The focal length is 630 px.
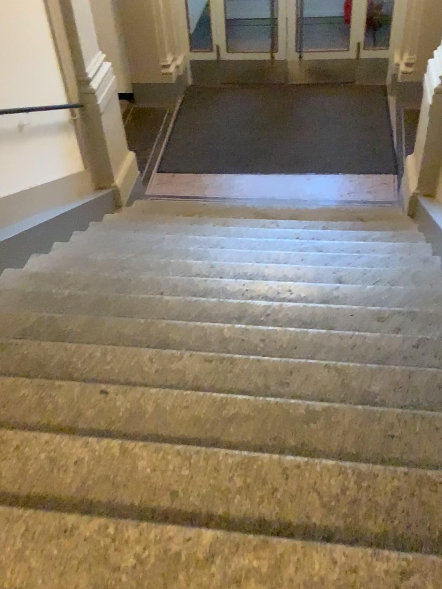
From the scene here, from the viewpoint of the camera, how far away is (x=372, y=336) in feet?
9.57

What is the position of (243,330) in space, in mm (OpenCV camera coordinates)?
(106, 169, 2948)

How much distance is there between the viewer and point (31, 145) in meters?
4.39

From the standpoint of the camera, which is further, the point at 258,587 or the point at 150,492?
the point at 150,492

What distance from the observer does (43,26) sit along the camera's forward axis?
455 centimetres

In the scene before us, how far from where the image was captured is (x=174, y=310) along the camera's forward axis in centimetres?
318

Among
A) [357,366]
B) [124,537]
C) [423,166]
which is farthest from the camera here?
[423,166]

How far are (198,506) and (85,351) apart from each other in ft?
3.66

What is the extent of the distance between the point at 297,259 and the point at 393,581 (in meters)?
2.86

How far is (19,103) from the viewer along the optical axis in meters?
4.23

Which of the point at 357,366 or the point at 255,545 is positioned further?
the point at 357,366

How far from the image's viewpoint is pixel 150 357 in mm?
2649

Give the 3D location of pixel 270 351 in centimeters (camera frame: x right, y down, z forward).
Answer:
(21, 25, 274)

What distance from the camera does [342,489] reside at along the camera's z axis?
177 cm

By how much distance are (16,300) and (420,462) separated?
224 cm

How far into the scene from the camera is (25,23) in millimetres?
4249

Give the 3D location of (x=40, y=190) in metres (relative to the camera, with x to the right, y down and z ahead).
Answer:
(-1.30, -0.75, 4.54)

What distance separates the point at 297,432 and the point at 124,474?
59 centimetres

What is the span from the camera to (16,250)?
13.3 feet

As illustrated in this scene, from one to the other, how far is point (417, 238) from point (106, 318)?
2.57 m

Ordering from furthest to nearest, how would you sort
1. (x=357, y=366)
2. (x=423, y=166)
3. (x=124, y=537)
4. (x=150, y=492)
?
(x=423, y=166) → (x=357, y=366) → (x=150, y=492) → (x=124, y=537)

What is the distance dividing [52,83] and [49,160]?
0.60 m
